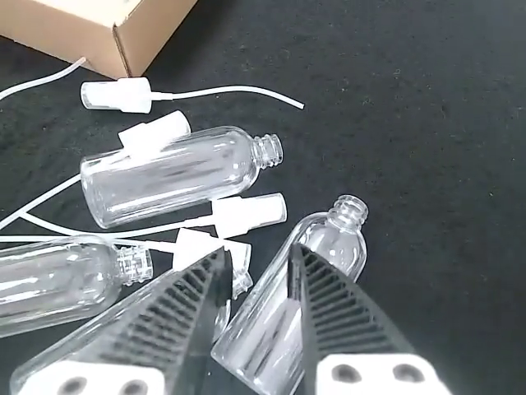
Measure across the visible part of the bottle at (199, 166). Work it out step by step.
True size ≈ 11.6 cm
Opposite edges: (84, 196), (281, 146)
Apparent size = sqrt((281 - 84)^2 + (196 - 146)^2) = 203 px
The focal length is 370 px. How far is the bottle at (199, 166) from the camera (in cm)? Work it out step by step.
Distance = focal length * true size / apparent size = 370 * 11.6 / 203 = 21.1 cm
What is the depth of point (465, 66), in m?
0.285
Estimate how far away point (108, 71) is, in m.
0.256
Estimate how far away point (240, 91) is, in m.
0.263
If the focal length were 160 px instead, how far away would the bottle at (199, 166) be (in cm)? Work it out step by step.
Distance = focal length * true size / apparent size = 160 * 11.6 / 203 = 9.1 cm
